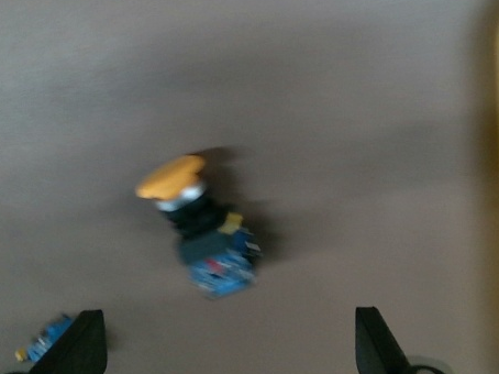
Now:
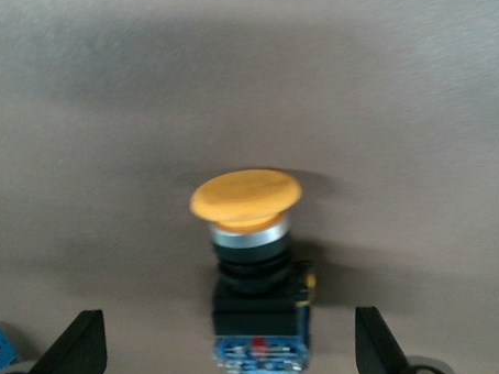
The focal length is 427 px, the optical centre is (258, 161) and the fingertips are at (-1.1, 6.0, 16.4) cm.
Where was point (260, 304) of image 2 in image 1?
[204, 239]
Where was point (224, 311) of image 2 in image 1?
[186, 252]
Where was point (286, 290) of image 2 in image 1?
[216, 225]
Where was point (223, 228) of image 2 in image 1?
[162, 199]
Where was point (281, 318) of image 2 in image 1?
[219, 244]
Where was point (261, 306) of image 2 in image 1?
[205, 240]
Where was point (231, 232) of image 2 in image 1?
[168, 200]
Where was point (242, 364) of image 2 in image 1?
[213, 283]
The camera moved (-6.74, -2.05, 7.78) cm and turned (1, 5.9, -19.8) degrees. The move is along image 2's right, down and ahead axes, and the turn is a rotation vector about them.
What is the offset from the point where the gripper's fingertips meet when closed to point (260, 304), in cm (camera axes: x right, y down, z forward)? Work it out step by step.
In image 1: (204, 239)
Lens distortion: small
With the camera's turn undone = (204, 239) rotated by (-1, -5.9, 19.8) degrees = (134, 217)
Parallax in x = 134 − 260 = -126 px
Pixels from centre = 134 − 258 = -124 px
Depth = (focal length × move right − pixels from centre × move ahead) / parallax = (427 × (-6.74) − (-124) × 7.78) / (-126) = (-2877.98 − (-964.72)) / (-126) = -1913.26 / (-126) = 15.2 cm
Right of the camera = (x − centre x) × depth / focal length = (260 − 258) × 15.2 / 427 = 0.1 cm
Down from the camera = (y − centre y) × depth / focal length = (304 − 161) × 15.2 / 427 = 5.1 cm
From the fingertips = (right, down, depth) − fingertips = (0.1, 5.1, 15.2) − (-1.1, 6.0, 16.4) = (1.2, -0.9, -1.2) cm
Between the fingers? yes
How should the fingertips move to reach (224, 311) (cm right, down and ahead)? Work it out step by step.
In image 1: (186, 252)
Lens distortion: small
With the camera's turn undone = (186, 252) rotated by (-1, -5.9, 19.8) degrees = (111, 224)
Parallax in x = 111 − 224 = -113 px
Pixels from centre = 111 − 258 = -147 px
Depth = (focal length × move right − pixels from centre × move ahead) / parallax = (427 × (-6.74) − (-147) × 7.78) / (-113) = (-2877.98 − (-1143.66)) / (-113) = -1734.32 / (-113) = 15.3 cm
Right of the camera = (x − centre x) × depth / focal length = (224 − 258) × 15.3 / 427 = -1.2 cm
Down from the camera = (y − centre y) × depth / focal length = (311 − 161) × 15.3 / 427 = 5.4 cm
From the fingertips = (right, down, depth) − fingertips = (-1.2, 5.4, 15.3) − (-1.1, 6.0, 16.4) = (-0.1, -0.6, -1.1) cm
Between the fingers? yes
